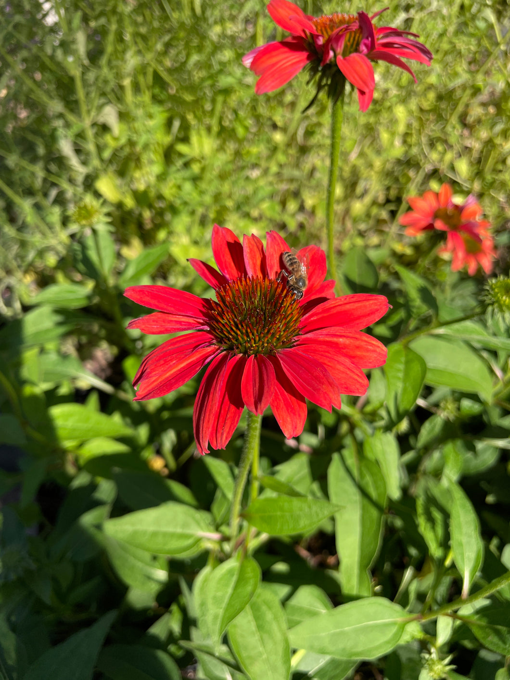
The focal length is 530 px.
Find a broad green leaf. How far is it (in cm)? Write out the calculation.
Position in the image: (356, 517)
Endpoints: (350, 451), (358, 594)
Apparent size = √((358 - 350)² + (594 - 451)²) = 143 px
True size ≈ 6.2 cm
Depth = focal length × true size / apparent size = 530 × 6.2 / 143 = 23.0 cm
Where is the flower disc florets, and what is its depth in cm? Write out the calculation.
Position in the image: (255, 316)
Endpoints: (210, 314), (300, 317)
Apparent size = √((300 - 210)² + (317 - 314)²) = 90 px
True size ≈ 3.1 cm
Depth = focal length × true size / apparent size = 530 × 3.1 / 90 = 18.3 cm
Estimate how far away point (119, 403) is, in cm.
32.5
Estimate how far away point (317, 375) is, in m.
0.157
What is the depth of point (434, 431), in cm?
27.4
